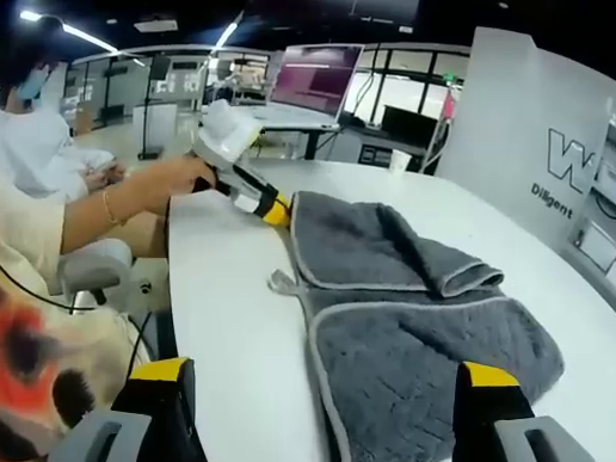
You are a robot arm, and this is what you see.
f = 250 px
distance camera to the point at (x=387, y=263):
318 mm.
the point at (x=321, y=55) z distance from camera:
619 mm.
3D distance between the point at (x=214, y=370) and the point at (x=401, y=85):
4469 mm.
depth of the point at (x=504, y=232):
645 mm.
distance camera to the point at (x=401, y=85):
3477 mm.
